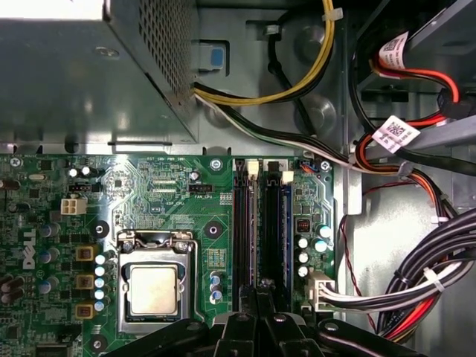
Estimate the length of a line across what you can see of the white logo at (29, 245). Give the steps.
Actual size ≈ 2.4 cm
Edges: (29, 232), (29, 269)
Apparent size = 269 − 232 = 37 px
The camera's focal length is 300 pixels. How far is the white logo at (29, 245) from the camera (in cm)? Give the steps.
Depth = focal length × actual size / apparent size = 300 × 2.4 / 37 = 19.5 cm
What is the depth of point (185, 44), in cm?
15.1
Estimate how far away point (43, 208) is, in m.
0.19
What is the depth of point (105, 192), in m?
0.20
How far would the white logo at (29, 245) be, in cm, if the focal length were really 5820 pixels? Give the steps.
Depth = focal length × actual size / apparent size = 5820 × 2.4 / 37 = 377.5 cm
